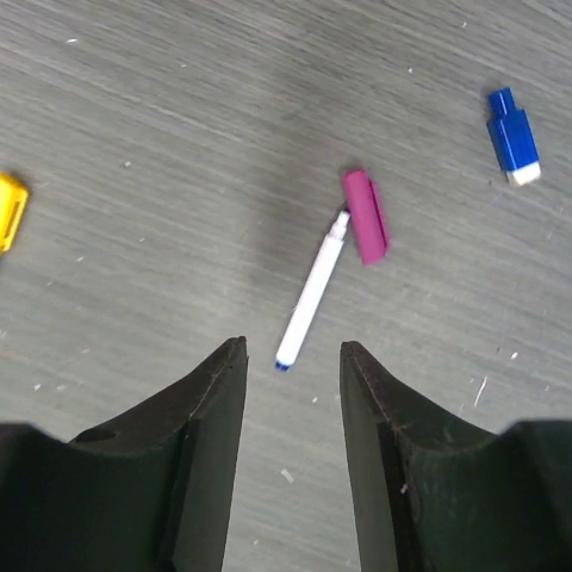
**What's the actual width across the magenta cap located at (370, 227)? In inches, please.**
0.6 inches.

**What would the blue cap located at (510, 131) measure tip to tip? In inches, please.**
1.6 inches.

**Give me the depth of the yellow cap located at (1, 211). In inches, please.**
8.3 inches.

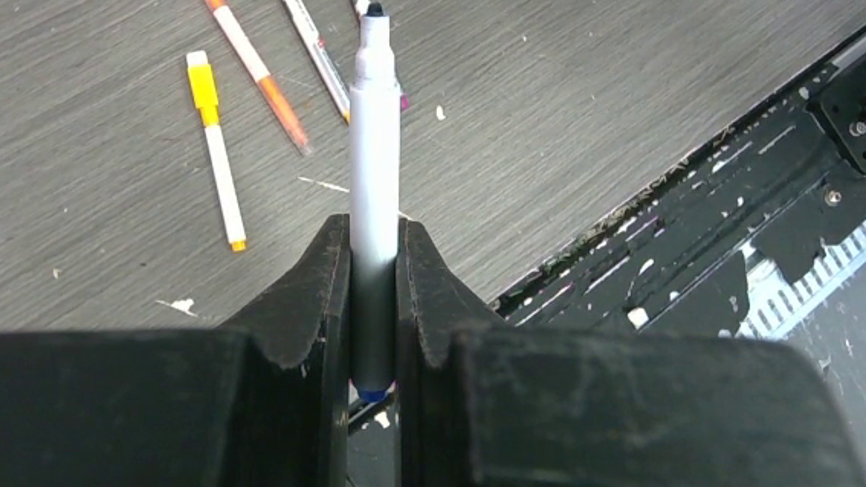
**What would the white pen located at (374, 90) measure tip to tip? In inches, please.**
3.0 inches.

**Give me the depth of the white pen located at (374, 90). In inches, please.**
4.0 inches.

